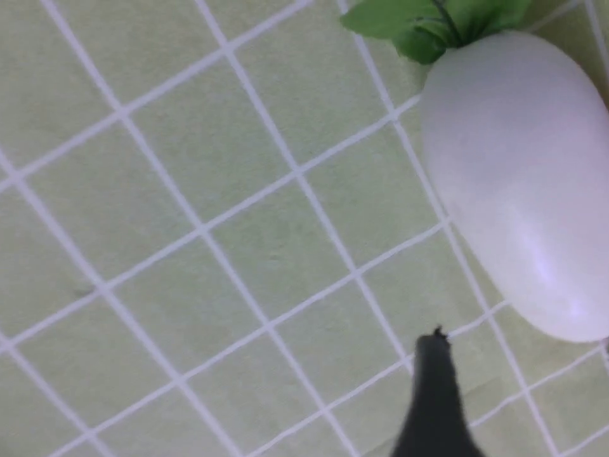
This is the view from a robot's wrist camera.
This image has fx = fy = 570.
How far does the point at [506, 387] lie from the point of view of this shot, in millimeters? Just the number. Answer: 259
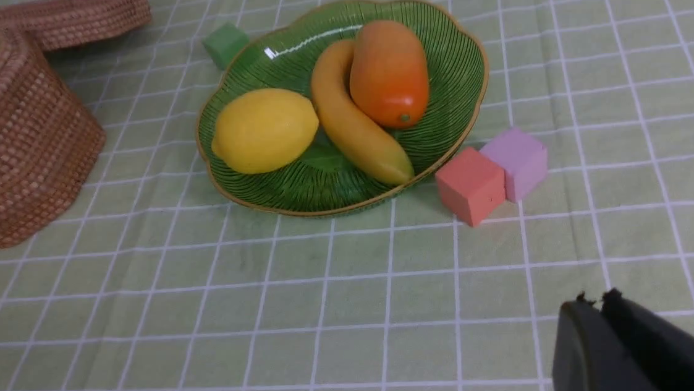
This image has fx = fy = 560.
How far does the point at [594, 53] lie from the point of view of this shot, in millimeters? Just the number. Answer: 471
